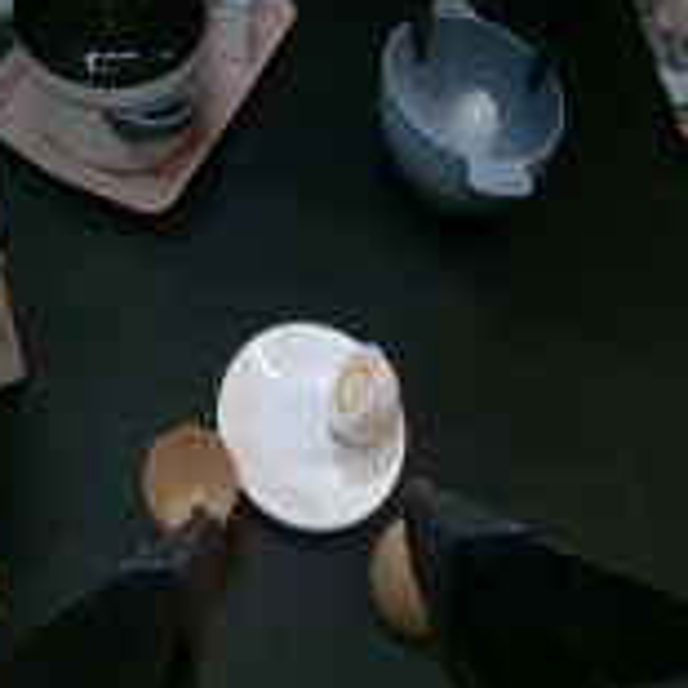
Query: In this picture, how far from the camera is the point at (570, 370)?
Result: The point at (570, 370) appears at a camera distance of 42.9 centimetres.
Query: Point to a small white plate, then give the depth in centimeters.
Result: (272, 459), 35.6 centimetres
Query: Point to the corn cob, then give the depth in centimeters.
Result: This photo doesn't show any corn cob.
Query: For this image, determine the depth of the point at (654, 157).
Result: Looking through the camera, the point at (654, 157) is about 54.8 centimetres away.
